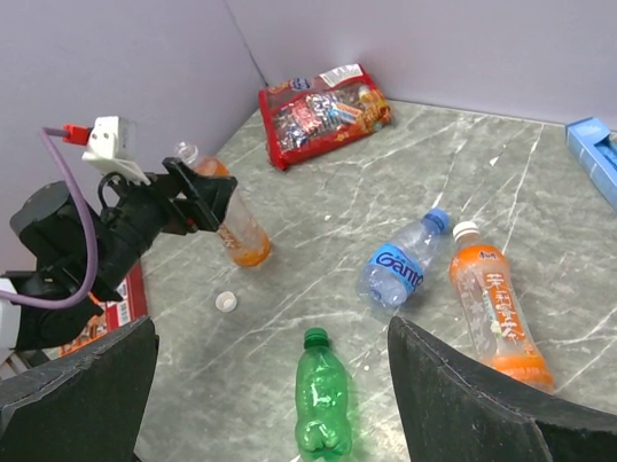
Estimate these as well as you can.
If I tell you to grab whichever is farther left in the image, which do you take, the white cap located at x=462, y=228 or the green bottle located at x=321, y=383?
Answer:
The green bottle
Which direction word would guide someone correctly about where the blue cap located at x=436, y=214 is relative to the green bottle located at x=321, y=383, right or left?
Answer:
Right
